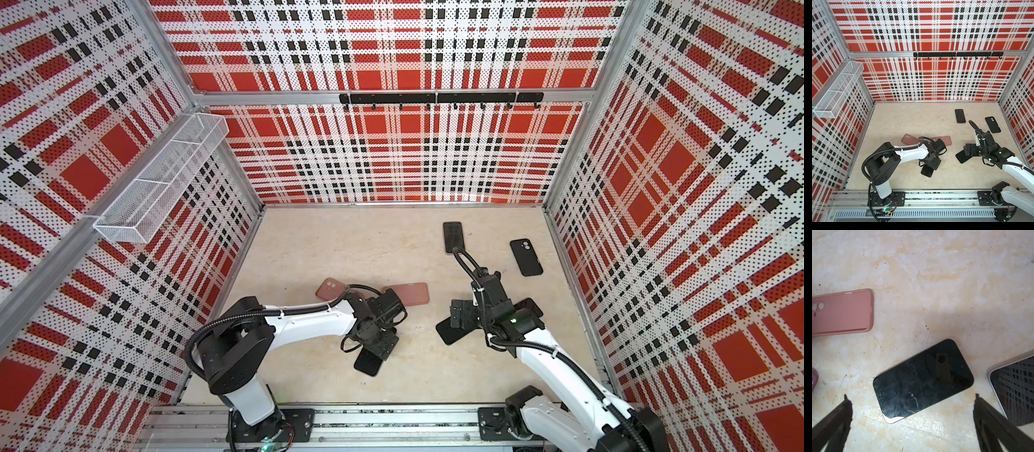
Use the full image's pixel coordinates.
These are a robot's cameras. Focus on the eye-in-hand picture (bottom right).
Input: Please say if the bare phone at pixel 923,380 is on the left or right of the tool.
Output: right
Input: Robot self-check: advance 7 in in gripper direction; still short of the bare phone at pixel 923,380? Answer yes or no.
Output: no
